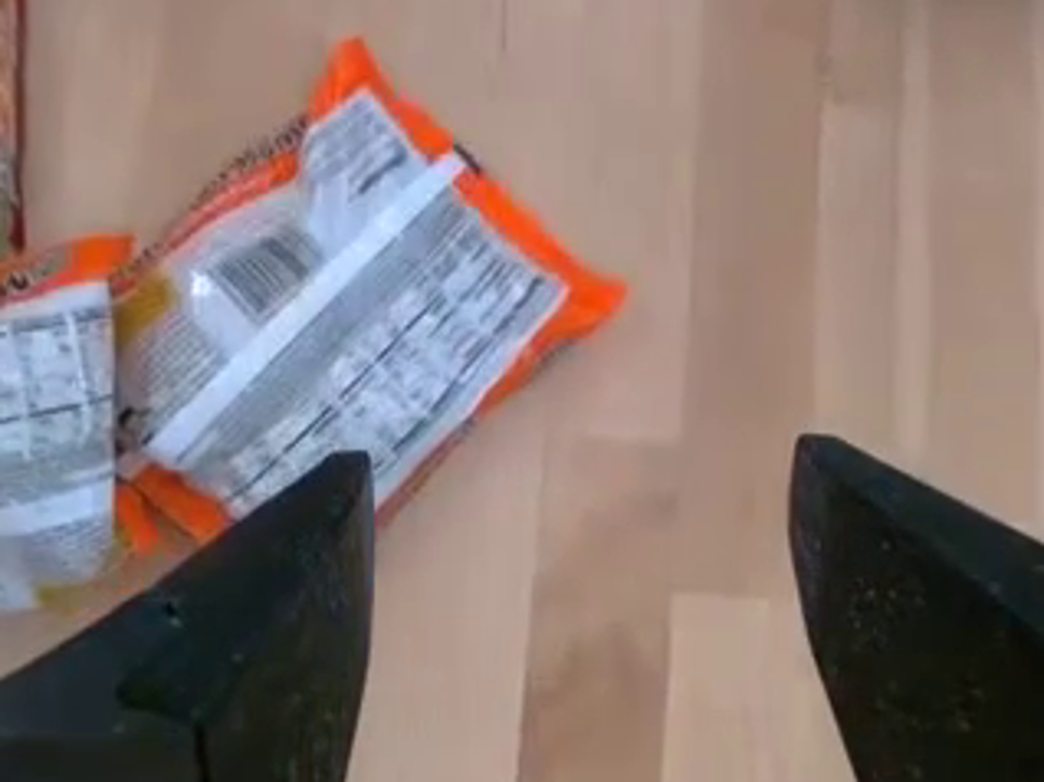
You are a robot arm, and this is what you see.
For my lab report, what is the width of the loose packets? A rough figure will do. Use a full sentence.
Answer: Side to side, the width of the loose packets is about 15 cm.
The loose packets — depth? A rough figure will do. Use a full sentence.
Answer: The loose packets has a depth from the camera of 31 cm.
